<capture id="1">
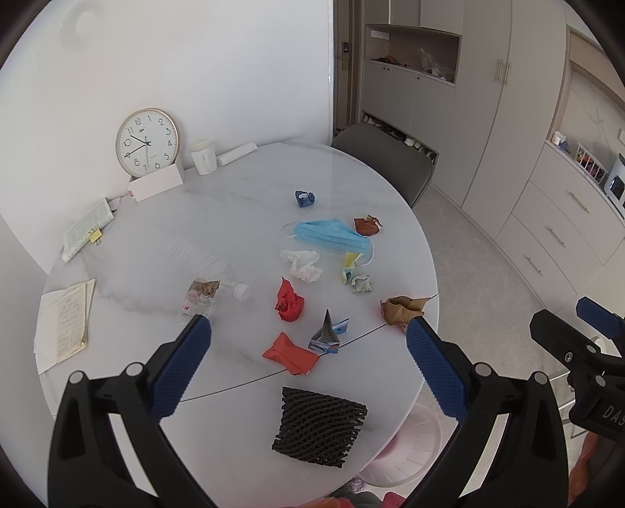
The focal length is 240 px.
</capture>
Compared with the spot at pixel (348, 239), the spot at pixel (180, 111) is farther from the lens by 0.142 m.
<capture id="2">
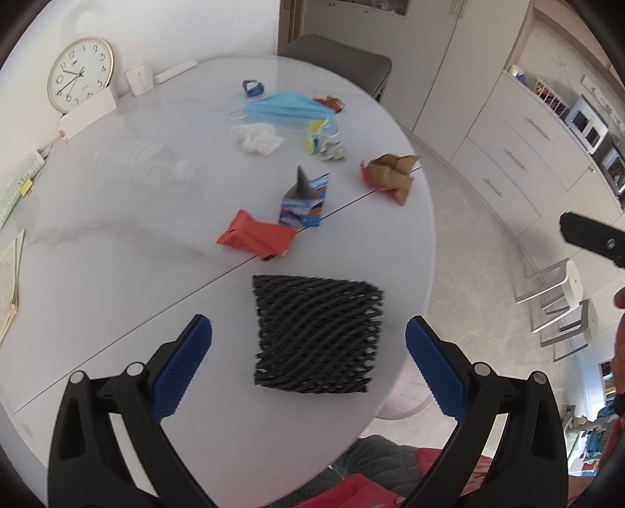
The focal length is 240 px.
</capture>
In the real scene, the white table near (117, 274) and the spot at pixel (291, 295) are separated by 0.235 m, point to point.
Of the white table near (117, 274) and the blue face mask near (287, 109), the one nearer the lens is the white table.
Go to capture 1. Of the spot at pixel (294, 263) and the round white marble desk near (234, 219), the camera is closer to the spot at pixel (294, 263).
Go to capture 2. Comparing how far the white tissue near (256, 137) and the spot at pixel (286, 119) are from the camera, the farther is the spot at pixel (286, 119).
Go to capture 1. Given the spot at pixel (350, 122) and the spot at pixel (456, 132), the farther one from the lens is the spot at pixel (350, 122).
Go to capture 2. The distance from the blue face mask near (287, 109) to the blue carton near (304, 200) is 0.228 m.
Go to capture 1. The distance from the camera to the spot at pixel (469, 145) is 1.365 m.
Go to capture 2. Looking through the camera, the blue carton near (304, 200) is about 0.253 m away.
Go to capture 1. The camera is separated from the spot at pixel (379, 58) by 1.854 m.
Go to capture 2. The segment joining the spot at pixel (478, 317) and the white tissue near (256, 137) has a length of 1.347 m.
